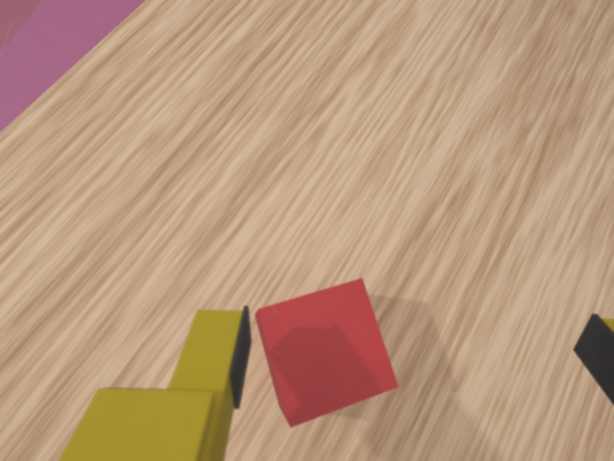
I wonder if the block at (324, 351) is further away from the camera than point (180, 91).
=> no
Taking depth into account, what's the distance between the block at (324, 351) and point (199, 279)? Give it in millimeters. Just the number.
=> 63
How far is it from point (518, 372) over to point (180, 91)? Give it in millimeters. Just the number.
=> 195
What's the depth to point (64, 169)? Give it in millimeters. Just the number.
=> 157
How far away does point (538, 279) sit from the point where this was shot? Give it in millimeters. Just the number.
=> 180
Estimate how far point (241, 109) lies from point (64, 169) in the physical scene. Give it in millimeters. Just the number.
=> 78
From where this photo was taken, how far away is point (241, 109)? Give it in millimeters. Just the number.
=> 177
Let me know whether point (199, 279) is farther from the camera than 300 millimeters.
=> no
